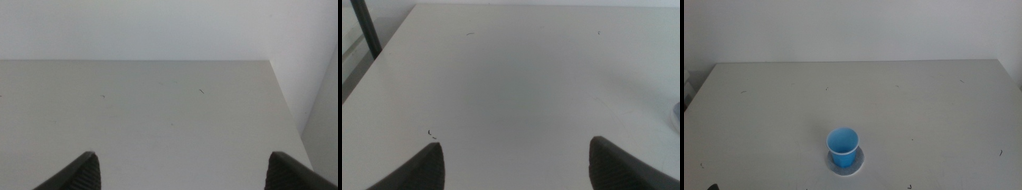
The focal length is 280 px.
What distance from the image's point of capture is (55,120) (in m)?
0.52

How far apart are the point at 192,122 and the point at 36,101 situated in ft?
1.02

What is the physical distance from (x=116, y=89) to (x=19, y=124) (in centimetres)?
19.6

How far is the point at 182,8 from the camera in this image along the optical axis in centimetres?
60.1

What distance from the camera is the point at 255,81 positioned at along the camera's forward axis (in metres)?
0.63

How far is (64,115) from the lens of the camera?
530 millimetres

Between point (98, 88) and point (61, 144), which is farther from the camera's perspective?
point (98, 88)

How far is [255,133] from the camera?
50.7cm

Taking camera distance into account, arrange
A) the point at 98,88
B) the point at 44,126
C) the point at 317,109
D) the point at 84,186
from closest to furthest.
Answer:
the point at 84,186
the point at 44,126
the point at 98,88
the point at 317,109

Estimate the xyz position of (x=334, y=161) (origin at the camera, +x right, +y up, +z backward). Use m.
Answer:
(0.400, -0.161, -0.671)

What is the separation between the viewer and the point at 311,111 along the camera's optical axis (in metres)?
0.78

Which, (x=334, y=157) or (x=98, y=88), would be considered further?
(x=334, y=157)

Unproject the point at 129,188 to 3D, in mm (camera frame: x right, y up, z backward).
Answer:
(-60, -142, -422)

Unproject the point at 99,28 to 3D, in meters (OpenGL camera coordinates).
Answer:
(-0.159, 0.152, -0.636)

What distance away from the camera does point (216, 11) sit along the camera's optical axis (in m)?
0.60

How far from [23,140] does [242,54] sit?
19.75 inches

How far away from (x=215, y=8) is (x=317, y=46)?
267mm

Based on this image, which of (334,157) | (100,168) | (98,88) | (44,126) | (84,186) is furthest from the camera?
(334,157)

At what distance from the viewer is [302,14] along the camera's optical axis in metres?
0.61

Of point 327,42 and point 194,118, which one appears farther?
point 327,42

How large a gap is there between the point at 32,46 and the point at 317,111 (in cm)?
74.9

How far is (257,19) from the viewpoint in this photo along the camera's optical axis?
2.015ft

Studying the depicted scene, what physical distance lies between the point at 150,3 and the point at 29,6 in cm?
26.3
